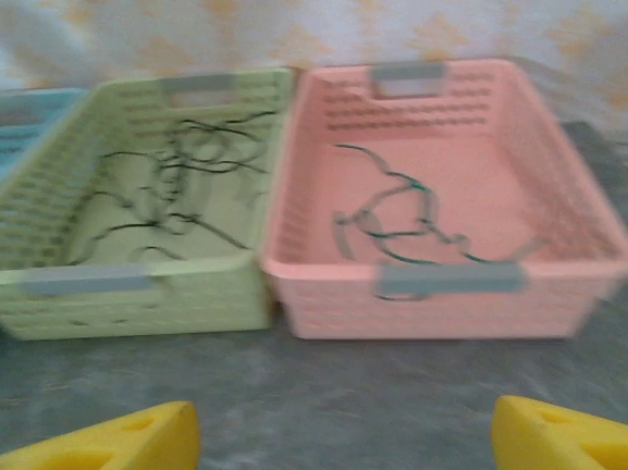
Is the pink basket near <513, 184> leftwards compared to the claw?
nope
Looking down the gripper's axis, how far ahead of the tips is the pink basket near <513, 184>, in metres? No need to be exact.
0.32m
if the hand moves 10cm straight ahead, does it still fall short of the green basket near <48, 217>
yep
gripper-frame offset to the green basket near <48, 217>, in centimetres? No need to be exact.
left: 25cm, then down: 5cm, then forward: 27cm
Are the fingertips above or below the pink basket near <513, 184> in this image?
below
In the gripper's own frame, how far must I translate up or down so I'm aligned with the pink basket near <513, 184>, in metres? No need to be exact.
down: 0.04m
